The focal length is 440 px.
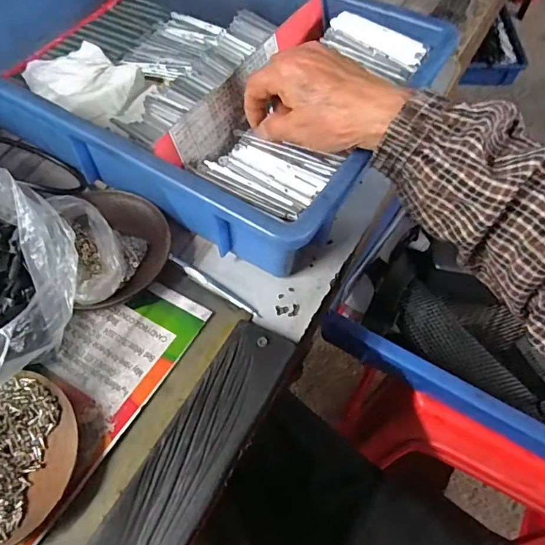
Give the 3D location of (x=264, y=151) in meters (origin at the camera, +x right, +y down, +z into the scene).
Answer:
(-0.007, -0.099, 0.387)

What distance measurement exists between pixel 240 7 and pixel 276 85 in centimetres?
23.5

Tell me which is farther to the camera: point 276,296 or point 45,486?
point 276,296

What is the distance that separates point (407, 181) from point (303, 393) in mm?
763

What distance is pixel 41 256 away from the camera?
294 mm

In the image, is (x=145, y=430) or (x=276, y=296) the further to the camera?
(x=276, y=296)

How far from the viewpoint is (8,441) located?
26.6 centimetres

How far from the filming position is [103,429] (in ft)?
0.938

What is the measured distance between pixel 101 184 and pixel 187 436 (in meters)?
0.257

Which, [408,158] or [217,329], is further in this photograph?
[217,329]

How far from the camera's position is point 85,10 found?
565 mm

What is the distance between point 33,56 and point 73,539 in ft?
1.653

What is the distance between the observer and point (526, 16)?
1896mm

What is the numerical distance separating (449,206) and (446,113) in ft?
0.180

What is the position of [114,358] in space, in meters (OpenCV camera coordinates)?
(-0.117, 0.065, 0.319)

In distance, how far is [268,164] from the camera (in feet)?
1.246

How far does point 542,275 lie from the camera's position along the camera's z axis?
269 mm

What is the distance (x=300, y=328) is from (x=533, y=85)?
5.190 feet

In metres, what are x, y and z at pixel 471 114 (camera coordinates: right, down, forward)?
(0.118, -0.091, 0.282)

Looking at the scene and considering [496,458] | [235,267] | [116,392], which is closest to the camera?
[116,392]

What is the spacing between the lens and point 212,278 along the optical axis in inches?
14.25

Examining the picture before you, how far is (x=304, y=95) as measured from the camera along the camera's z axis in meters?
0.320

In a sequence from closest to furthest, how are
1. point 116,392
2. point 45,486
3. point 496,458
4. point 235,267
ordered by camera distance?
point 45,486, point 116,392, point 235,267, point 496,458
